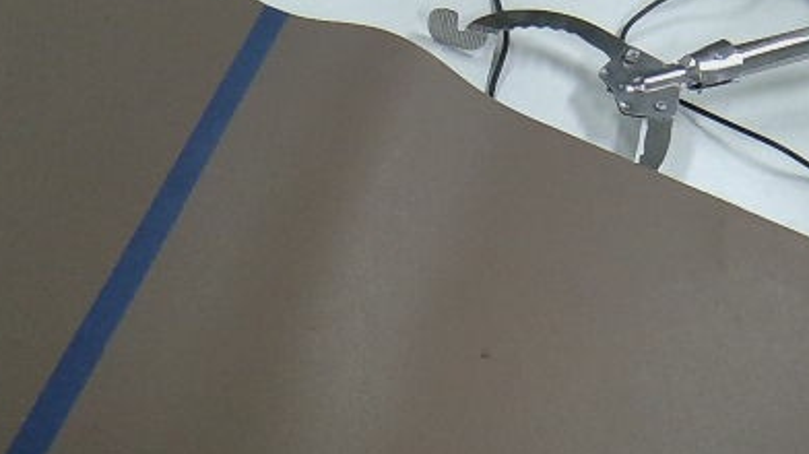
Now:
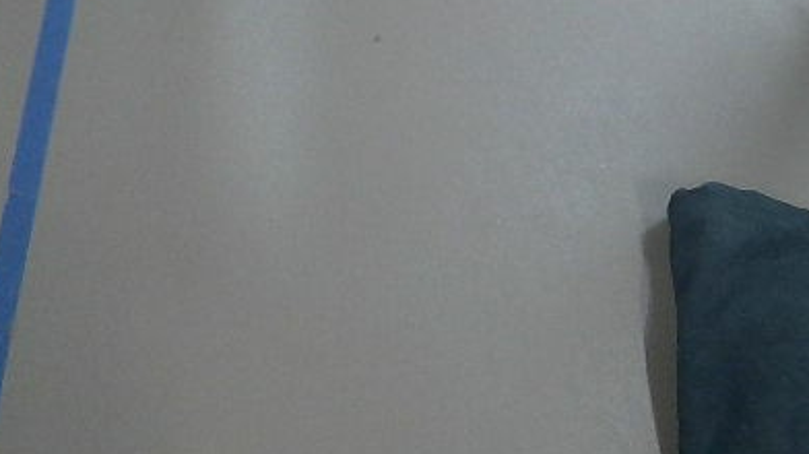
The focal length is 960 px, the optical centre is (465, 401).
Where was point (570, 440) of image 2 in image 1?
out of view
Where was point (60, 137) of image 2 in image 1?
[89, 408]
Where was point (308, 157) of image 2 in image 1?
out of view
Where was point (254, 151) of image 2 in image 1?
out of view
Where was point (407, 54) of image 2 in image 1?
[517, 380]
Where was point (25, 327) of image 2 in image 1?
out of view
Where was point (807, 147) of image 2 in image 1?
out of view
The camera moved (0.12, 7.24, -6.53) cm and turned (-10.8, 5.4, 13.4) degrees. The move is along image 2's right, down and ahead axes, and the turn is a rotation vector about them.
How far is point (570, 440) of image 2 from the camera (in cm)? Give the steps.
Match in image 1: out of view, so can't triangulate
Estimated depth: about 35.8 cm
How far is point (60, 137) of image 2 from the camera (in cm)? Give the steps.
Match in image 1: (89, 408)
Lens distortion: small
Corrected for the turn = (89, 408) rotated by (10.8, -5.4, -13.4) degrees = (-32, 326)
Parallax in y = 326 - 137 = 189 px
Pixels from centre = 326 - 401 = -75 px
Depth = (focal length * move down - pixels from centre * move ahead) / parallax = (960 * 7.24 - (-75) * (-6.53)) / 189 = (6950.4 - 489.75) / 189 = 6460.65 / 189 = 34.2 cm
